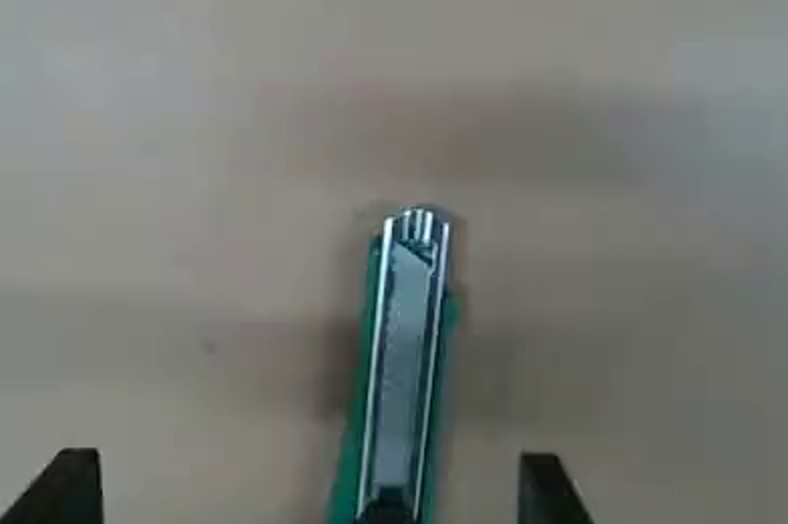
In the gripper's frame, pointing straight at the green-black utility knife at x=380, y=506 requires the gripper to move down.
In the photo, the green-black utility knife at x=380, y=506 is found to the right of the gripper.
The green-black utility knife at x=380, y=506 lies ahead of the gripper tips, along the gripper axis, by 92 millimetres.
